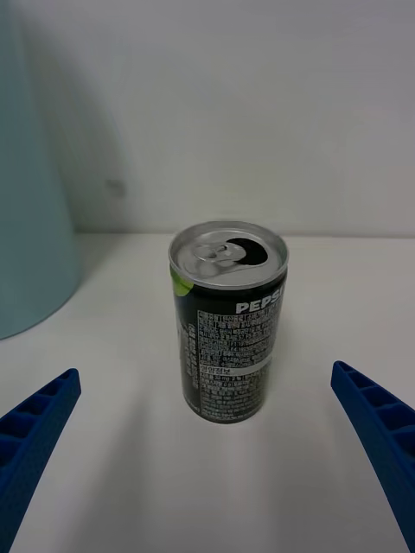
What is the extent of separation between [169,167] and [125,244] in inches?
3.48

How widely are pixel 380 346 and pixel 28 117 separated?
27.6 cm

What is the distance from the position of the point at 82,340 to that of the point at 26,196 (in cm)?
10.4

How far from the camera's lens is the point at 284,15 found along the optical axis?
0.796 feet

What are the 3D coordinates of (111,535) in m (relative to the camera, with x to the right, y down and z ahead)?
(-0.041, 0.114, 0.149)

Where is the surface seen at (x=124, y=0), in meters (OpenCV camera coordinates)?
(-0.058, -0.201, 0.242)

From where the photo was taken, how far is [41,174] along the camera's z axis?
0.756 ft

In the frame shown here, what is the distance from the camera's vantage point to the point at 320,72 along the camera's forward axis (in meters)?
0.26

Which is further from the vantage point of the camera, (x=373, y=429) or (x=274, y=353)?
(x=274, y=353)

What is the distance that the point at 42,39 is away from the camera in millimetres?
258

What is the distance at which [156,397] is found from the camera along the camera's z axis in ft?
0.67

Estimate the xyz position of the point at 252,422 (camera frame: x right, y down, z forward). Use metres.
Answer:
(0.027, 0.081, 0.190)

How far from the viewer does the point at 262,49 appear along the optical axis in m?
0.26

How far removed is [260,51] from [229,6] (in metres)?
0.04

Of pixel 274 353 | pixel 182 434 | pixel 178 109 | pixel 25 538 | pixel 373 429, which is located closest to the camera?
pixel 373 429

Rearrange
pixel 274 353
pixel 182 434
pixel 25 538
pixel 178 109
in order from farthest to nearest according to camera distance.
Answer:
pixel 178 109
pixel 274 353
pixel 182 434
pixel 25 538

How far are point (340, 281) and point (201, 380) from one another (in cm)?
17.5

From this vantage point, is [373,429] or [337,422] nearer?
[373,429]

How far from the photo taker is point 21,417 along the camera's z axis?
0.11 metres

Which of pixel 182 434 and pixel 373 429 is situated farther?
pixel 182 434

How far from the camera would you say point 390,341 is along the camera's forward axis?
0.769ft

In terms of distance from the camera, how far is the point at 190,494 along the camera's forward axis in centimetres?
16.1

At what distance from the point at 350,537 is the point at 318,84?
29.6 cm
